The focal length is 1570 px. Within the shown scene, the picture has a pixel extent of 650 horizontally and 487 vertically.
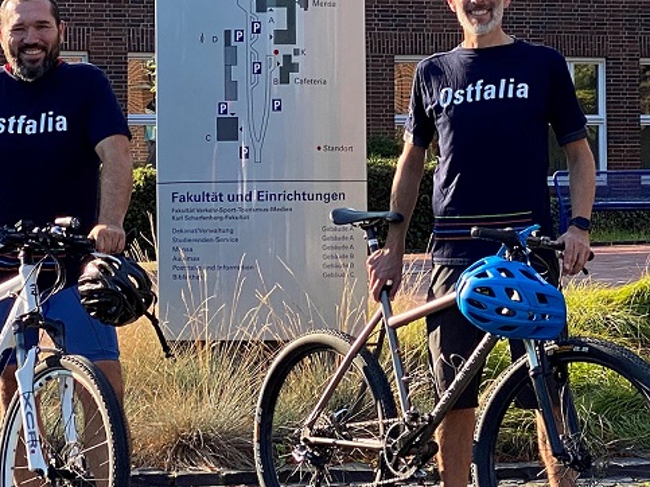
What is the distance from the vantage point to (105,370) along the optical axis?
17.8 ft

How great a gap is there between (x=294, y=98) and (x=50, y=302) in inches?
128

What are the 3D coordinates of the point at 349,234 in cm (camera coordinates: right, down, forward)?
(13, -5, 849)

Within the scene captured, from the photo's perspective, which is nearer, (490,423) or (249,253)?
(490,423)

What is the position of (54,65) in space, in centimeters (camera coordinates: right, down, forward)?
(-97, -64, 558)

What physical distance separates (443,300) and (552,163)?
786 inches

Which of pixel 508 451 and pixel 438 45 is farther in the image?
pixel 438 45

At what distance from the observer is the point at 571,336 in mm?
5123

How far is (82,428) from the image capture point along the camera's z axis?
4.90 m

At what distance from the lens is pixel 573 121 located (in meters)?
5.44

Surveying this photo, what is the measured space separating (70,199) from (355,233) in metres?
3.14

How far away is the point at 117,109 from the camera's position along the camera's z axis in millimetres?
5473

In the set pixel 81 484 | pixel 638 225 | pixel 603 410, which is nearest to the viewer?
pixel 81 484

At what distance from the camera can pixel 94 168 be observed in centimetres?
565

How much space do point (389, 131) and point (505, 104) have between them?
1832cm

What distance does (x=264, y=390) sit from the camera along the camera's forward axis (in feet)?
19.2

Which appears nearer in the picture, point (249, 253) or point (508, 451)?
point (508, 451)

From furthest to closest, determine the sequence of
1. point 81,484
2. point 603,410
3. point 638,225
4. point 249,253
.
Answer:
point 638,225 > point 249,253 > point 603,410 > point 81,484

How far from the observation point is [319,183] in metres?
8.48

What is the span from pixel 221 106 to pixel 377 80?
15.4 m

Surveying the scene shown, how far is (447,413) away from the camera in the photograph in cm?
540

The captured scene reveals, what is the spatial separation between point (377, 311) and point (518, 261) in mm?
672

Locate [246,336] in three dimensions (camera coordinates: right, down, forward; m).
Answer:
(-0.39, 0.47, 7.85)
